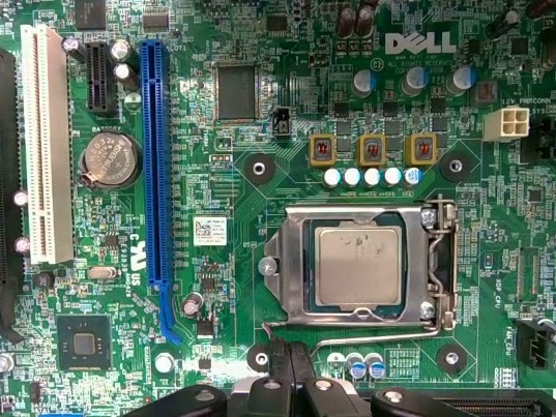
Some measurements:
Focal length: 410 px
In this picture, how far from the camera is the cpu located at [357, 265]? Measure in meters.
about 0.15 meters
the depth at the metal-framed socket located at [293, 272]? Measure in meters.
about 0.16 meters
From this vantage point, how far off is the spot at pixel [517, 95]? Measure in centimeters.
about 16 centimeters
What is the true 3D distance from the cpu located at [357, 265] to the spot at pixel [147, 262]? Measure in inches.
about 3 inches
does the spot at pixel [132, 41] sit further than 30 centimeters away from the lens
no
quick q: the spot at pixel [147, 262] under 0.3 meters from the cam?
yes
